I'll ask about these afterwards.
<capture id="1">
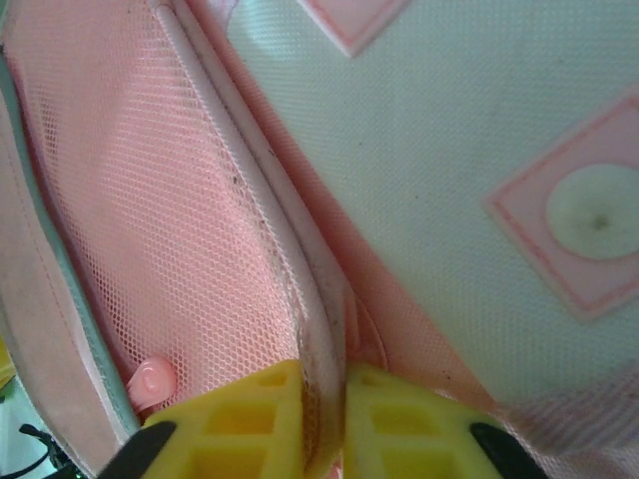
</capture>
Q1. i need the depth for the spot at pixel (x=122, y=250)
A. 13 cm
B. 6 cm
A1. A

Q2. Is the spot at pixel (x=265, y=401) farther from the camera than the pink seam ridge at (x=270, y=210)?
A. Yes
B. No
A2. B

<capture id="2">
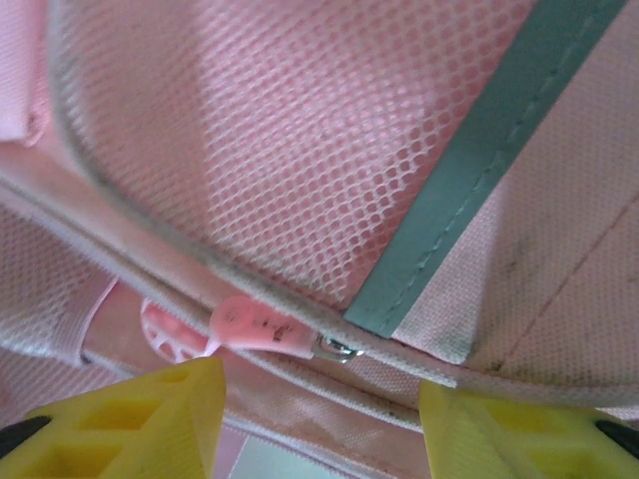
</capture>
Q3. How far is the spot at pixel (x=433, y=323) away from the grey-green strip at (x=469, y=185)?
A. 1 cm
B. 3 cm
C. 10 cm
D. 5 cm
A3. B

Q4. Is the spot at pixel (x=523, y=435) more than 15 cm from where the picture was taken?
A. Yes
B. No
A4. B

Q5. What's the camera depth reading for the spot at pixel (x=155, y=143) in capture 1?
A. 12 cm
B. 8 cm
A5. A

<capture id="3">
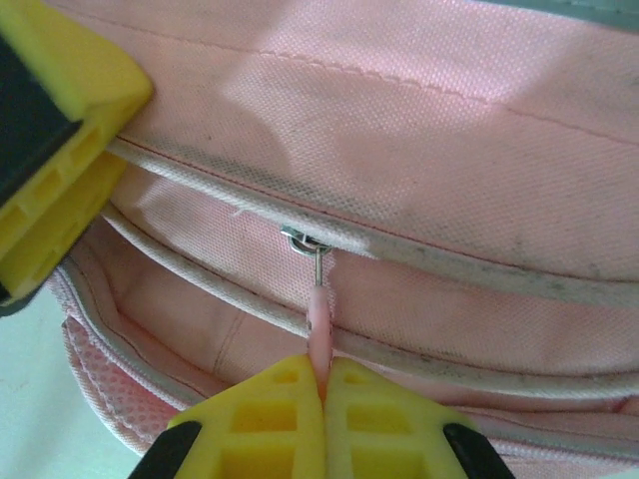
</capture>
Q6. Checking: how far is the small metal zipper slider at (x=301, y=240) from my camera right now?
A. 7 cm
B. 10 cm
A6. B

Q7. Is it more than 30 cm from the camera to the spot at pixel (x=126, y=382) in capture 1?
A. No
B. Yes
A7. A

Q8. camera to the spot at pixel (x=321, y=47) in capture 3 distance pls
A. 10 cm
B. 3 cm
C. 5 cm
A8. A

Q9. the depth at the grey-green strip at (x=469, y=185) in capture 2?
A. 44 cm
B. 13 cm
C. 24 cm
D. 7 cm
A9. D

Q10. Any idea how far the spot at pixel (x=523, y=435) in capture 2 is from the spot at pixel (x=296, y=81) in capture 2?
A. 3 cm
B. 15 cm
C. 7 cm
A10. C

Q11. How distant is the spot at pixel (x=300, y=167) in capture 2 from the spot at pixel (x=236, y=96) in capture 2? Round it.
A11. 2 cm

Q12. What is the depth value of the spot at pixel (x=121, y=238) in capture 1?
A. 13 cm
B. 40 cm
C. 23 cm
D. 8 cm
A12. A

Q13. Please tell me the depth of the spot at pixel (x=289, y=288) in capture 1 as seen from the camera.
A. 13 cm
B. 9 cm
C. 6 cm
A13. B

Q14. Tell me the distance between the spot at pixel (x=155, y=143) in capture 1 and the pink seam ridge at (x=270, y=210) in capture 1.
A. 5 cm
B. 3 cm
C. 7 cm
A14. A

